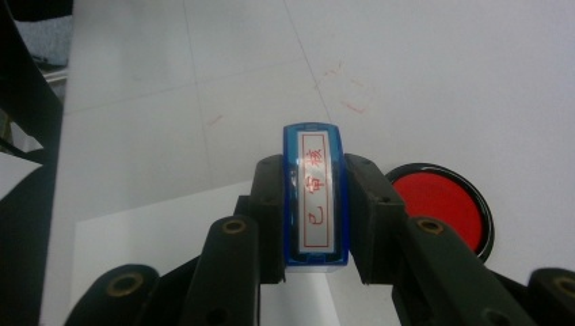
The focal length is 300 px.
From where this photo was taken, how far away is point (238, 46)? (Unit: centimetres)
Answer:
Maybe 25.1 centimetres.
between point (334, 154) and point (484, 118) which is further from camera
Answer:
The more distant is point (484, 118).
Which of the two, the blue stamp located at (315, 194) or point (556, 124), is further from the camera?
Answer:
Point (556, 124).
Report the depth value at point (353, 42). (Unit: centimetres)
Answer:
I'd say 24.7 centimetres.
